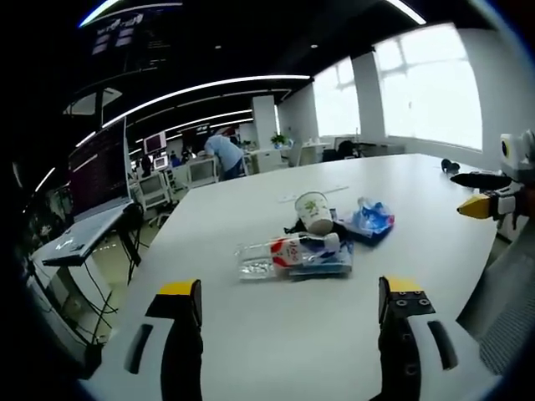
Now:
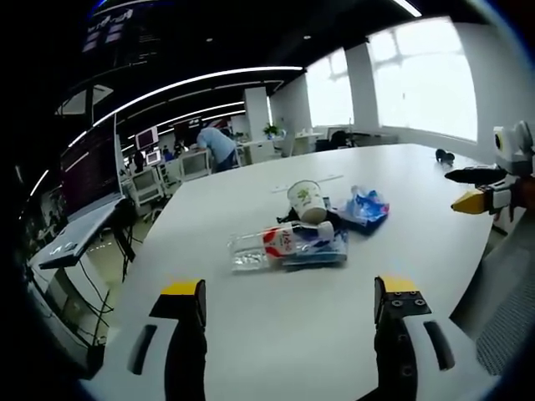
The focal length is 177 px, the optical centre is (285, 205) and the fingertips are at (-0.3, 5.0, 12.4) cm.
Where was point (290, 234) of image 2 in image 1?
[297, 245]
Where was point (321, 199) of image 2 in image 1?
[328, 210]
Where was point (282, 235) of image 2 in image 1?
[289, 246]
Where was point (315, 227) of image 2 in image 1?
[322, 238]
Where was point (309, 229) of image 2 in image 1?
[316, 240]
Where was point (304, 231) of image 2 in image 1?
[311, 242]
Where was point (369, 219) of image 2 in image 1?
[375, 231]
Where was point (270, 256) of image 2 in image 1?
[277, 265]
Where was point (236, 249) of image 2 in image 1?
[244, 258]
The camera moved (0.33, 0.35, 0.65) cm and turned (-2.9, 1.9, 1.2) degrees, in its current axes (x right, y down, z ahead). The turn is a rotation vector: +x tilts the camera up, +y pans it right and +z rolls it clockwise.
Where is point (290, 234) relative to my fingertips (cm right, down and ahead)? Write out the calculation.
Same point in image 1: (297, 245)
Lens distortion: small
With the camera's turn undone = (297, 245) rotated by (2.9, -1.9, -1.2) degrees = (292, 235)
Parallax in x = 292 - 290 = 2 px, too small to triangulate
Depth ≈ 26.8 cm
Right of the camera = (x - centre x) · depth / focal length = (290 - 285) · 26.8 / 177 = 0.8 cm
Down from the camera = (y - centre y) · depth / focal length = (234 - 205) · 26.8 / 177 = 4.4 cm
Offset = (right, down, depth) - fingertips = (0.8, 4.4, 26.8) - (-0.3, 5.0, 12.4) = (1.1, -0.6, 14.4) cm
Is that point where the fingertips would close? no
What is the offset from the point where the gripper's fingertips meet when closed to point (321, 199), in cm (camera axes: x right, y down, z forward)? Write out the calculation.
Same point in image 1: (328, 210)
Lens distortion: small
With the camera's turn undone = (328, 210) rotated by (2.9, -1.9, -1.2) degrees = (322, 200)
Parallax in x = 322 - 321 = 1 px, too small to triangulate
Depth ≈ 35.0 cm
Right of the camera = (x - centre x) · depth / focal length = (321 - 285) · 35.0 / 177 = 7.1 cm
Down from the camera = (y - centre y) · depth / focal length = (199 - 205) · 35.0 / 177 = -1.2 cm
Offset = (right, down, depth) - fingertips = (7.1, -1.2, 35.0) - (-0.3, 5.0, 12.4) = (7.4, -6.2, 22.6) cm
Is that point where the fingertips would close? no
